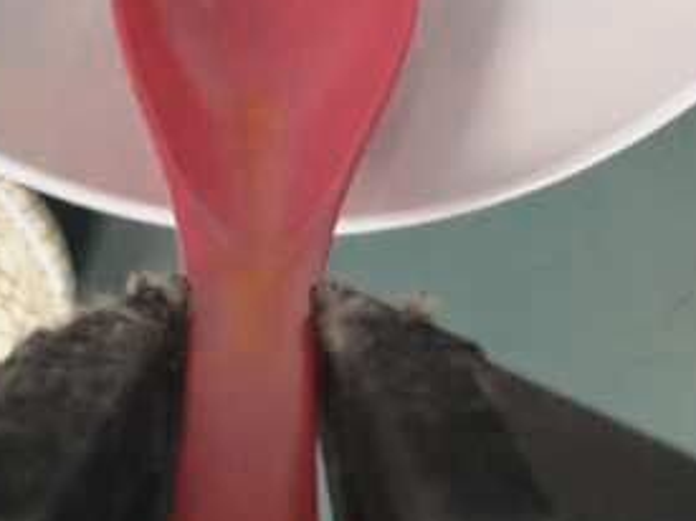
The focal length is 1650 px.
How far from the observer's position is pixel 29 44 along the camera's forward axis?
0.724 feet

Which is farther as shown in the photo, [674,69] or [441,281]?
[441,281]

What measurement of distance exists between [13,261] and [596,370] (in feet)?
0.34

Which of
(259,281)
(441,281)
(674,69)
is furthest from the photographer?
(441,281)

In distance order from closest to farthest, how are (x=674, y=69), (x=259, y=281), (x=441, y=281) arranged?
1. (x=259, y=281)
2. (x=674, y=69)
3. (x=441, y=281)

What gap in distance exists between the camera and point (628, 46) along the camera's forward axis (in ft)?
0.67

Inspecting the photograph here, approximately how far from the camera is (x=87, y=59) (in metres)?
0.22

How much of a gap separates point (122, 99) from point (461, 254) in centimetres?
8.5

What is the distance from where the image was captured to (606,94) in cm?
20.4

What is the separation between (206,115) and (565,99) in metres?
0.05

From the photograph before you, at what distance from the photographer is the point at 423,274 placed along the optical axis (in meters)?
0.29

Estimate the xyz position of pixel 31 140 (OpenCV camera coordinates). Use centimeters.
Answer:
(-4.1, -1.6, 21.4)

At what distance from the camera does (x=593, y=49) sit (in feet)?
0.68

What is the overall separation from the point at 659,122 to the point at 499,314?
97 mm

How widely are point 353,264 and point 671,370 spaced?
0.06 m

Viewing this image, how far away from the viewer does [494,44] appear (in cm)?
21.6

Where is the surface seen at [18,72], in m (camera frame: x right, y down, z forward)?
(-0.044, -0.025, 0.218)

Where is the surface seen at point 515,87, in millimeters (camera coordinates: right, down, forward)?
(21, -22, 212)

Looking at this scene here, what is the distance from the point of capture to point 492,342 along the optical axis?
0.29 metres

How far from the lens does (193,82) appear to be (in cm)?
18.0

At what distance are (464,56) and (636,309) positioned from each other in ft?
0.29

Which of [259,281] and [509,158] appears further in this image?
[509,158]
